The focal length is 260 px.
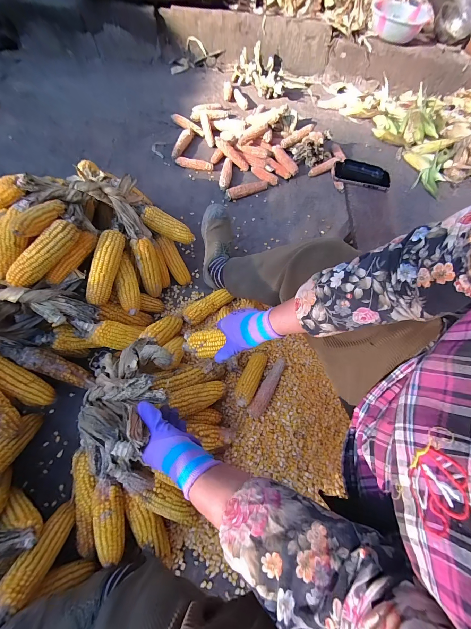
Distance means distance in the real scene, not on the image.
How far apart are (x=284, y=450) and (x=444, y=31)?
2.63 m

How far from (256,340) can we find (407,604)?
327 millimetres

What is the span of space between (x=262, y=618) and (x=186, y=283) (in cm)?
74.9

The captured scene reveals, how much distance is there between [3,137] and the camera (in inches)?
44.28

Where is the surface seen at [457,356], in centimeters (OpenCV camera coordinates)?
(16.0, 3.0, 19.0)

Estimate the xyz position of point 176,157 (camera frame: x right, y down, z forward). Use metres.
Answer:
(-0.260, -0.697, 1.160)

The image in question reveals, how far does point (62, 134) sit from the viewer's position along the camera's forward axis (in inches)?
46.46

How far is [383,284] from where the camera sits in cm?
31.7

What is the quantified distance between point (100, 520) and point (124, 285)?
0.49 metres

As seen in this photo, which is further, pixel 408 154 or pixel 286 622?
pixel 408 154

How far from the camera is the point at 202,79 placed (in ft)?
5.13

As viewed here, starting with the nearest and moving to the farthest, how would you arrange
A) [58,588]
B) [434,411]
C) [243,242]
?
[434,411]
[58,588]
[243,242]

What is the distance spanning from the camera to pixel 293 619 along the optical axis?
0.22 meters

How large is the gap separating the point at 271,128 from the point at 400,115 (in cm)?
86.3

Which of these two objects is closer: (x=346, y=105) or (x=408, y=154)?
(x=408, y=154)

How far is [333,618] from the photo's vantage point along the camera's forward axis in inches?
8.11

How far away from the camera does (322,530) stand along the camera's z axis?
26.0 cm

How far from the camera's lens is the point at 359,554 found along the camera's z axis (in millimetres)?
232

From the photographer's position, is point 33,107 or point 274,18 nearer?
point 33,107

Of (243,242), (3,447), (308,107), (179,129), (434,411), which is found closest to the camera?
(434,411)

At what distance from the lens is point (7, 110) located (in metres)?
1.28

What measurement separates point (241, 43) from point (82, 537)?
2388mm

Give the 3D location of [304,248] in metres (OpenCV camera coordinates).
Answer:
(0.123, -0.117, 0.463)
